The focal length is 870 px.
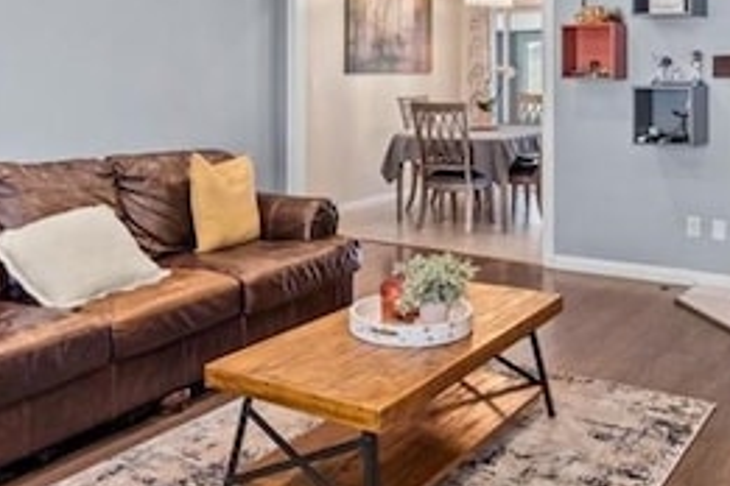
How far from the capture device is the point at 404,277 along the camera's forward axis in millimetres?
2904

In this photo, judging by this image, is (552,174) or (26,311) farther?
(552,174)

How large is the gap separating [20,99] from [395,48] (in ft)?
12.9

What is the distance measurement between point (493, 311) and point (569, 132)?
2.99 metres

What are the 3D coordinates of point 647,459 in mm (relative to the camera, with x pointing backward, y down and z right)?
(-2974, 722, 962)

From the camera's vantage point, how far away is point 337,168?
26.6ft

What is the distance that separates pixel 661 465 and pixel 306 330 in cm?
126

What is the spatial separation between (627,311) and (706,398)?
52.7 inches

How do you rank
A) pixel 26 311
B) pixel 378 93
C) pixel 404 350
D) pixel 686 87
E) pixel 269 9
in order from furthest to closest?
pixel 378 93 → pixel 269 9 → pixel 686 87 → pixel 26 311 → pixel 404 350

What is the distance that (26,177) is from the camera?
12.4 ft

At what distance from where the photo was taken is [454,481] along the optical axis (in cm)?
287

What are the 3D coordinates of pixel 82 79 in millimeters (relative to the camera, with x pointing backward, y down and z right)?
(-5819, -1101, -1854)

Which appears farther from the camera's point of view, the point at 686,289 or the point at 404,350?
the point at 686,289

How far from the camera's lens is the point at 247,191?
14.5 ft

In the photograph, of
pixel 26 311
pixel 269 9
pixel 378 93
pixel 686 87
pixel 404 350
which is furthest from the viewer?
pixel 378 93

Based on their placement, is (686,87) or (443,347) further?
(686,87)

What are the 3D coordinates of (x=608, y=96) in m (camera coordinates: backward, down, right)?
(-5.56, -0.97, 1.61)

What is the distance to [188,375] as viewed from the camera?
3.55 meters

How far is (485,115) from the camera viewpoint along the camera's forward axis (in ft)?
31.9

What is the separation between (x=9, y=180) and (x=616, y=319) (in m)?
3.06

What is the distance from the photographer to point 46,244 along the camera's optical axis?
346 cm

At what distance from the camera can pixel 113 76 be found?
6.01 meters

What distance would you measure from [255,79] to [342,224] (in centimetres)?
144
